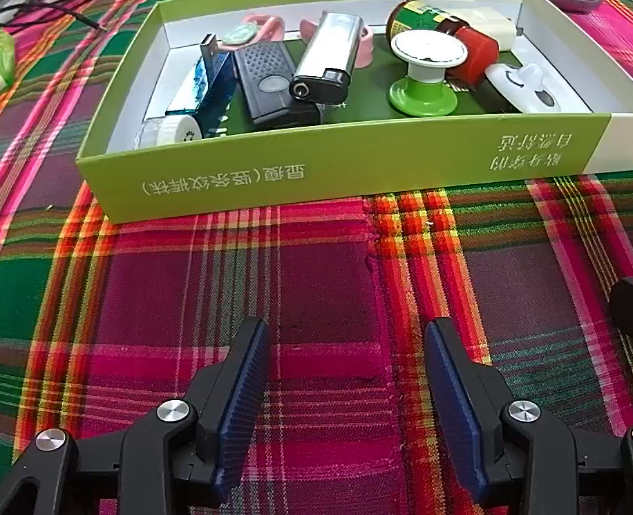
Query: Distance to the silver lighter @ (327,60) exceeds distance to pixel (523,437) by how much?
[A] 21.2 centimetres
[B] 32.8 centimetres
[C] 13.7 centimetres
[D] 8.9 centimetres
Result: [D]
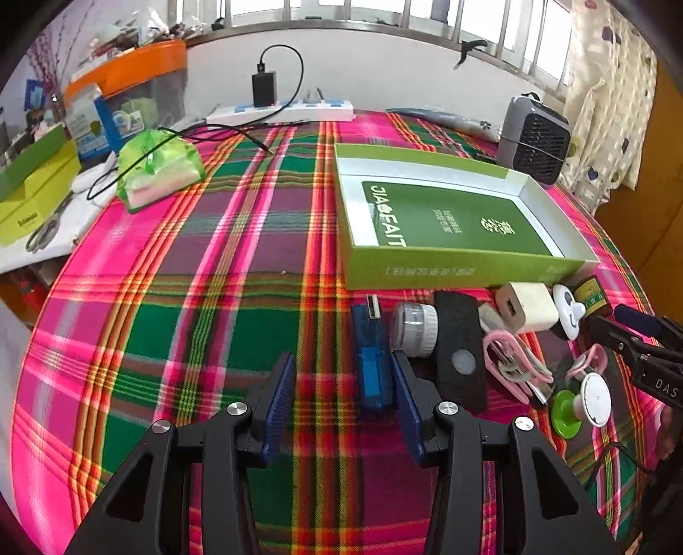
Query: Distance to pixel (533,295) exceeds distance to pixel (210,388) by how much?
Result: 2.4 centimetres.
